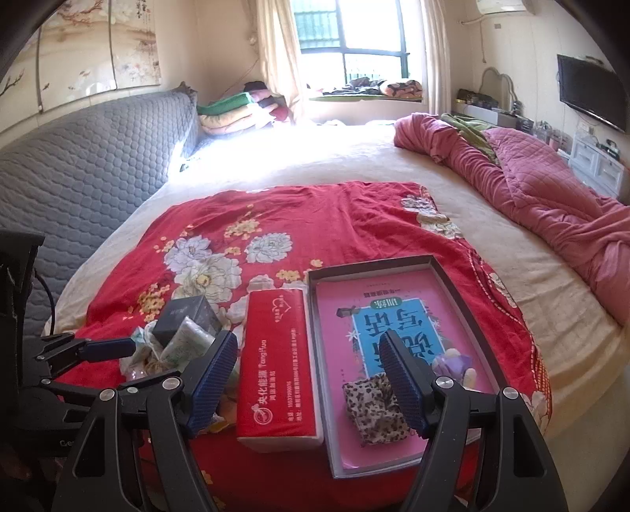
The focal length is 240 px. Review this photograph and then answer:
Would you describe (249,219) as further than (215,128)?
No

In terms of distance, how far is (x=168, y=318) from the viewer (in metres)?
0.304

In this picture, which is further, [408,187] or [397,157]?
[397,157]

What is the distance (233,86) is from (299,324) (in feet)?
9.300

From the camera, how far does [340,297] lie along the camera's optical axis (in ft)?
1.218

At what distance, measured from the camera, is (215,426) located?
22.2 centimetres

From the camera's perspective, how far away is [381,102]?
2270 mm

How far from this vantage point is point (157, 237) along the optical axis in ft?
1.922

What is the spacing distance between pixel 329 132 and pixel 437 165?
0.808 metres

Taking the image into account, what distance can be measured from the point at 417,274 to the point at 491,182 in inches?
19.81

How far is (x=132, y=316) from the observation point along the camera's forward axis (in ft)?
1.283

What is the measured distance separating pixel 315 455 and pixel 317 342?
0.149m

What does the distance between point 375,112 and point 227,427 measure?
3.057 metres

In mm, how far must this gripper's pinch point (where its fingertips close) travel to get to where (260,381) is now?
109

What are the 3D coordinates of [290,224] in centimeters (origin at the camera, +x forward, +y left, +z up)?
(56.3, 4.6, 10.6)

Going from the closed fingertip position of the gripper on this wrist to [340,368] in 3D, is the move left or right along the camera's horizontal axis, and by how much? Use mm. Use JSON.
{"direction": "right", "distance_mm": 36}

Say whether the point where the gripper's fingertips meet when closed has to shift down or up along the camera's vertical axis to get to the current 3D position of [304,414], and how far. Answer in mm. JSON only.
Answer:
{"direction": "down", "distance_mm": 85}

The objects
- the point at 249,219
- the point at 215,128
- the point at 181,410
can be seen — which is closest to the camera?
the point at 181,410

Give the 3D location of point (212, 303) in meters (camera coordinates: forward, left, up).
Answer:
(0.397, 0.169, -0.058)

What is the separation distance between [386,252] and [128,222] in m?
0.907

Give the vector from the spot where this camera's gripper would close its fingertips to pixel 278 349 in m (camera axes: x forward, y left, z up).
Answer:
(0.099, 0.032, -0.041)

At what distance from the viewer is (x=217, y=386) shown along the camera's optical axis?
0.285 feet

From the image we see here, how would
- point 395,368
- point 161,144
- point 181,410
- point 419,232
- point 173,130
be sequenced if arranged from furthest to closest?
1. point 173,130
2. point 161,144
3. point 419,232
4. point 395,368
5. point 181,410

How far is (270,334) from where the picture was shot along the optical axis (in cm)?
24.2

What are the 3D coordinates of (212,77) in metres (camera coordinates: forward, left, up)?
(1.908, 1.089, 2.141)

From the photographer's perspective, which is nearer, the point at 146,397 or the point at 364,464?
the point at 146,397

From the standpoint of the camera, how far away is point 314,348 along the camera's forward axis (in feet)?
0.987
